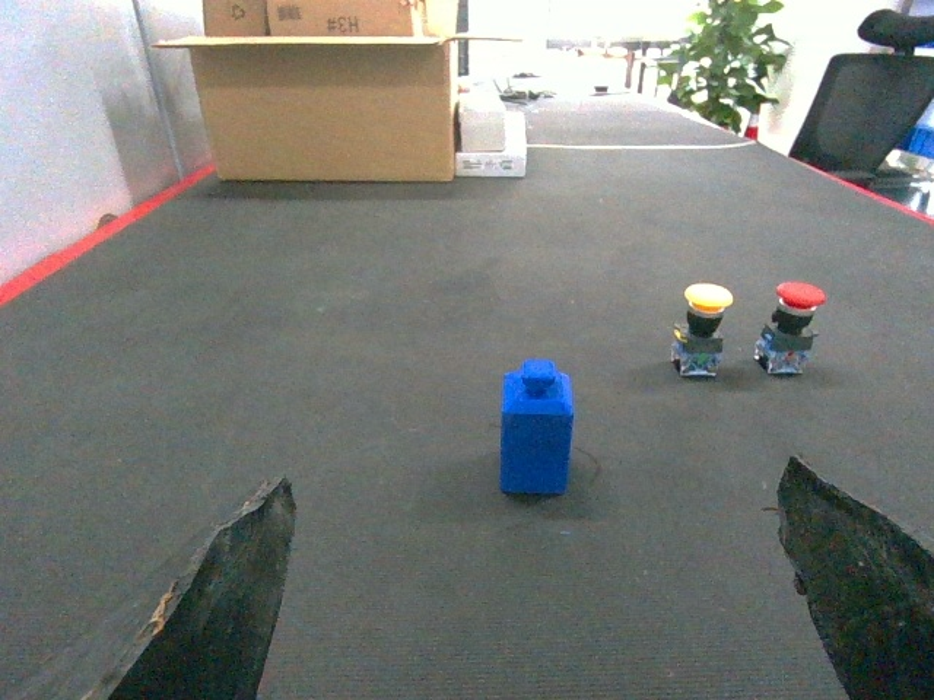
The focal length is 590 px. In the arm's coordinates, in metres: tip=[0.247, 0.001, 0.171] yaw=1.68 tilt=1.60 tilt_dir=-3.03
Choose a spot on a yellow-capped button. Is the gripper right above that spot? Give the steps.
Yellow-capped button: at (705, 298)
Going straight down, the gripper lands: below the picture
Error right in the picture: about 0.183 m
Error up in the picture: about 0.387 m
Picture right, in the arm's axes = (cos(yaw), sin(yaw)) = (cos(1.68), sin(1.68)) = (-0.109, 0.994)
Picture up, in the arm's axes = (-sin(yaw), cos(yaw)) = (-0.994, -0.109)
Move = error right * picture right + error up * picture up = 0.183 * (-0.109, 0.994) + 0.387 * (-0.994, -0.109) = (-0.405, 0.140) m
Goal = tip + move = (0.247, 0.001) + (-0.405, 0.140) = (-0.158, 0.141) m
Distance to move = sqrt((-0.405)^2 + 0.140^2) = 0.429 m
Lined up (within 0.02 m)? 0.429 >= 0.02, so no
